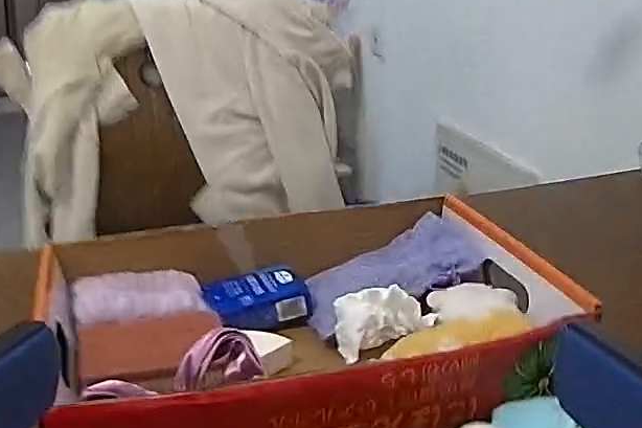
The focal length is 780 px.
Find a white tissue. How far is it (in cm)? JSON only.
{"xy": [373, 317], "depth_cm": 50.7}
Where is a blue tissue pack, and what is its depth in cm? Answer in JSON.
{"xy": [262, 298], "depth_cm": 56.1}
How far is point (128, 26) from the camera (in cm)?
121.6
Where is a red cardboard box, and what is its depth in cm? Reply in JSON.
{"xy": [321, 412], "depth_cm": 39.3}
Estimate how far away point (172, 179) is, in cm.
124.1
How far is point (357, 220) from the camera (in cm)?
62.5
